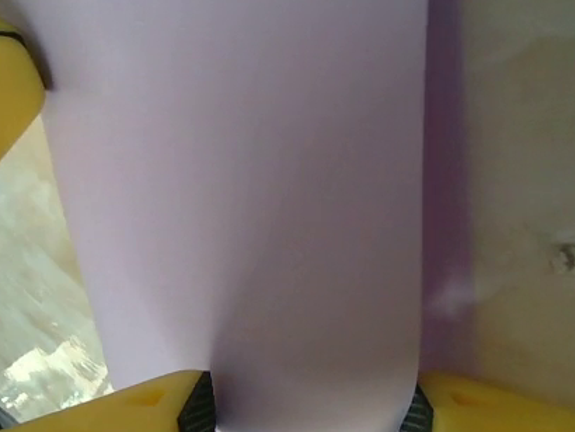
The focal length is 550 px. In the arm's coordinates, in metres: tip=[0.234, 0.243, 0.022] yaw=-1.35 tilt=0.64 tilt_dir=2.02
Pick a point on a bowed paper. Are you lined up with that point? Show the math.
Bowed paper: pixel (248, 125)
Where the gripper would land, going straight down: (333, 366)
Error right in the picture ~ -0.018 m
Error up in the picture ~ 0.042 m
Picture right, in the arm's axes = (cos(yaw), sin(yaw)) = (cos(-1.35), sin(-1.35)) = (0.219, -0.976)
Picture up, in the arm's axes = (-sin(yaw), cos(yaw)) = (0.976, 0.219)
Move = error right * picture right + error up * picture up = -0.018 * (0.219, -0.976) + 0.042 * (0.976, 0.219) = (0.037, 0.027) m
Goal = tip + move = (0.234, 0.243) + (0.037, 0.027) = (0.271, 0.270) m
Distance to move = sqrt(0.037**2 + 0.027**2) = 0.046 m
Lined up (within 0.02 m)? 0.046 >= 0.02, so no
